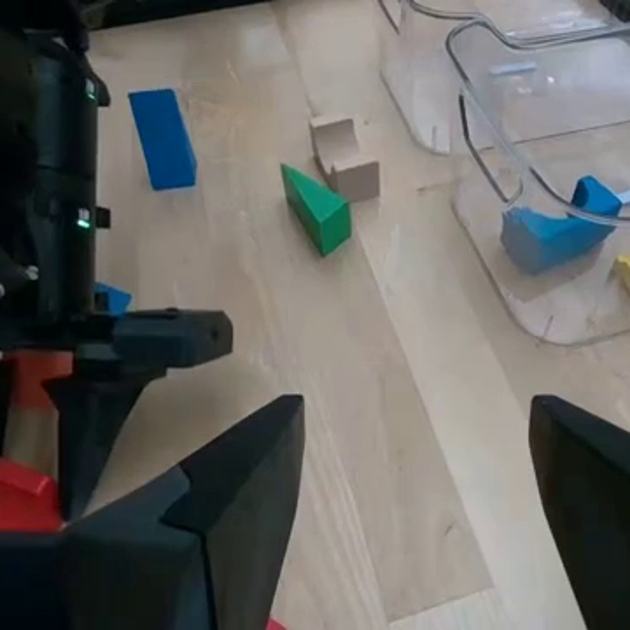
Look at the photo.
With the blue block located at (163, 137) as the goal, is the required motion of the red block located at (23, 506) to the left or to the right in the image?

right

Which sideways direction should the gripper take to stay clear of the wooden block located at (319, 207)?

right

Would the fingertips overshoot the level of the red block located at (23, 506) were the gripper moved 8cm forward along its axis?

no

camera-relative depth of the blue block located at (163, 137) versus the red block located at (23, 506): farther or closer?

farther

